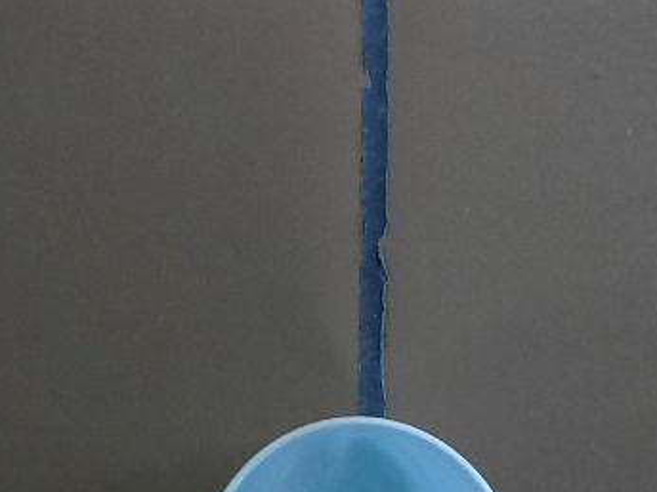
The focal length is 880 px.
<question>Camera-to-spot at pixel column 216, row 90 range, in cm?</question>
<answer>31.2 cm</answer>
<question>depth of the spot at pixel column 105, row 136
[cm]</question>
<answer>30.8 cm</answer>
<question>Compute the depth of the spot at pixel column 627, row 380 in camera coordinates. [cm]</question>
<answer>30.5 cm</answer>
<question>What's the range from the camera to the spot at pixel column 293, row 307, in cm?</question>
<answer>30.4 cm</answer>
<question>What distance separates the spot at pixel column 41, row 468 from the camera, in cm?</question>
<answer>29.5 cm</answer>
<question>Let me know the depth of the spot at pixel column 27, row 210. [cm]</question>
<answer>30.5 cm</answer>
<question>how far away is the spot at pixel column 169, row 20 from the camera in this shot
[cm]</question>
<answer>31.4 cm</answer>
